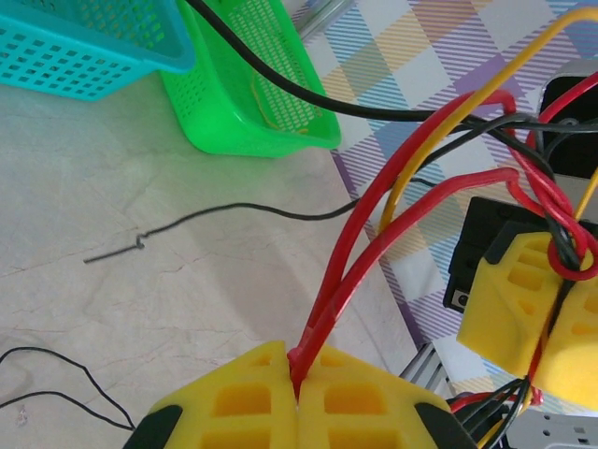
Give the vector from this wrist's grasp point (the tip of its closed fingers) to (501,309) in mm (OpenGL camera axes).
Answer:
(66, 8, -25)

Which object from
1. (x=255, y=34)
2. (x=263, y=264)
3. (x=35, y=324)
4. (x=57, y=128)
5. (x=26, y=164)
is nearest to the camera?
(x=35, y=324)

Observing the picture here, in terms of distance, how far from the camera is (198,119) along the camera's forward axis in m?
0.39

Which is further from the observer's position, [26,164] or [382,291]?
[382,291]

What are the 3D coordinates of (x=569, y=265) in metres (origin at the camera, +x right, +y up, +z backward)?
(0.088, -0.013, -0.116)

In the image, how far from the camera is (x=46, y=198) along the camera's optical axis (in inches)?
10.87

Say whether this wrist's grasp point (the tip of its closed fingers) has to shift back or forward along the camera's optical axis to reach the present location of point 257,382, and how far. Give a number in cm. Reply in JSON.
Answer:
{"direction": "back", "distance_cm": 2.1}

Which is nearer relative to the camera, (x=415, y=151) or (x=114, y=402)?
(x=415, y=151)

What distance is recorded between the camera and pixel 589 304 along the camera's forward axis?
113mm

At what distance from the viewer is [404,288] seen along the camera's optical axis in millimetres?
762

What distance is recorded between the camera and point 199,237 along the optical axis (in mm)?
379

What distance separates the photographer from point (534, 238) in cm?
14.1

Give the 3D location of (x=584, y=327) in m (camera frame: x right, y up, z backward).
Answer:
(0.084, -0.029, -0.105)

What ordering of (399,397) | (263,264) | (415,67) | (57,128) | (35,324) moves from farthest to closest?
(415,67), (263,264), (57,128), (35,324), (399,397)

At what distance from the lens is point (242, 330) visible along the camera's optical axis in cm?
37.1

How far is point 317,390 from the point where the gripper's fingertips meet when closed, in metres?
0.03

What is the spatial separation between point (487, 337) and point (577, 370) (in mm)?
25

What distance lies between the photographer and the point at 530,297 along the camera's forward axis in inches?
4.56

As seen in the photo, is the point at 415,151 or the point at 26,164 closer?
the point at 415,151

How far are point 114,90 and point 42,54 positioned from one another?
0.244ft

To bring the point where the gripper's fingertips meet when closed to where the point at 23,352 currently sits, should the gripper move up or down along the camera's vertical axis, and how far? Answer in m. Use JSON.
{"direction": "down", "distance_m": 0.044}

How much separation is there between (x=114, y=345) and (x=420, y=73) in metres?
0.70

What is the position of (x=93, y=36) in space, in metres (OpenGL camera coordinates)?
(-0.131, 0.124, -0.238)

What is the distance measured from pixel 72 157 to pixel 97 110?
0.213 ft

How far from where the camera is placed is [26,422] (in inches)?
8.43

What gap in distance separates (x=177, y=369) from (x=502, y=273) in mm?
262

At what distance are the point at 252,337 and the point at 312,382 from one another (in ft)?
1.05
